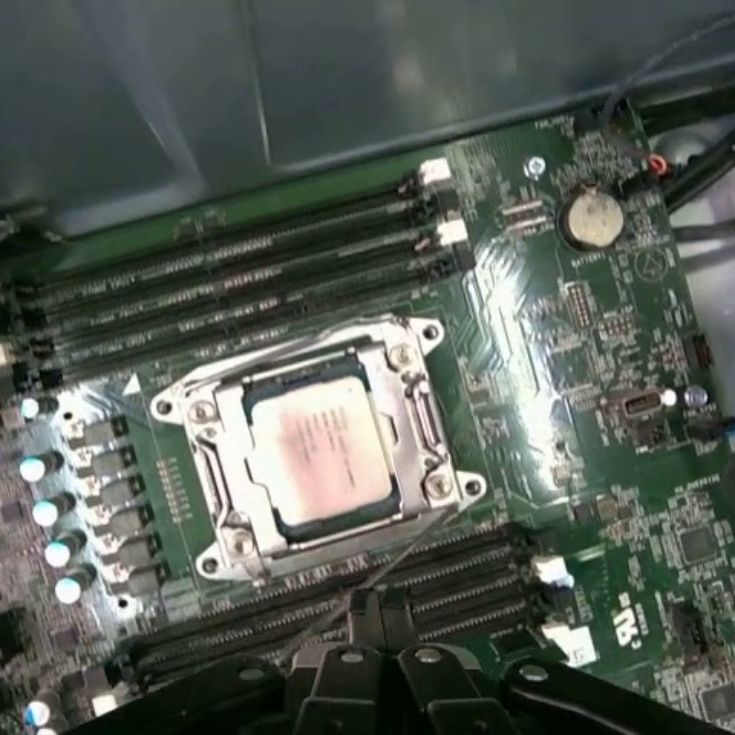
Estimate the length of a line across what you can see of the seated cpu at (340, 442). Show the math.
True size ≈ 8.4 cm
Endpoints: (201, 482), (439, 415)
Size in the image = √((439 - 201)² + (482 - 415)²) = 247 px
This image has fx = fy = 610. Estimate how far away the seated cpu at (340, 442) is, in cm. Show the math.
Distance = focal length × true size / size in the image = 610 × 8.4 / 247 = 20.7 cm
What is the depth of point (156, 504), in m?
0.207
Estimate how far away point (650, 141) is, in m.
0.236
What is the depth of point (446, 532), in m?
0.213
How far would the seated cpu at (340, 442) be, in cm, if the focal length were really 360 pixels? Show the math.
Distance = focal length × true size / size in the image = 360 × 8.4 / 247 = 12.2 cm
